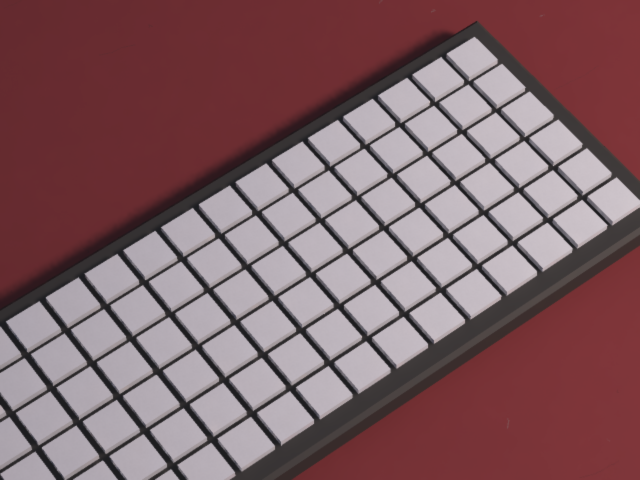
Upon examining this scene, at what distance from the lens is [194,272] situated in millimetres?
837

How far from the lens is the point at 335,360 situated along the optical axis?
2.670 ft

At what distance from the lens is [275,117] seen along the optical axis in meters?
0.897

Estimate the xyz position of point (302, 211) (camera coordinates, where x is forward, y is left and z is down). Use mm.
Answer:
(849, 7, -12)

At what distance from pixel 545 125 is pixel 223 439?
20.4 cm

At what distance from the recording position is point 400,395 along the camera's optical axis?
808mm

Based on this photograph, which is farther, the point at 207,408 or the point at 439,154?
the point at 439,154

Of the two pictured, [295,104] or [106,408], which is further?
[295,104]

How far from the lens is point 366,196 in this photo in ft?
2.799

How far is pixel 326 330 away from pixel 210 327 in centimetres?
4.7

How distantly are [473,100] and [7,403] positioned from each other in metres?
0.240

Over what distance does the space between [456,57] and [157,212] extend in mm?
149

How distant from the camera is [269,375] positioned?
80.7cm

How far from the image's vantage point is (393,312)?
822 millimetres

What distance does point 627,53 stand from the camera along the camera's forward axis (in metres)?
0.915

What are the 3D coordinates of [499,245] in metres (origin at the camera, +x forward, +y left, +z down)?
(0.839, -0.074, 0.002)

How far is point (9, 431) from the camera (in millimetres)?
794

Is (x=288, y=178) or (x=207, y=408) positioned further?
(x=288, y=178)

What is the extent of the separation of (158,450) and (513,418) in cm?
14.3

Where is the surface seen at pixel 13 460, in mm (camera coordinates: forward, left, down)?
(790, 119, 86)

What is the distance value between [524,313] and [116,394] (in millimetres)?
169
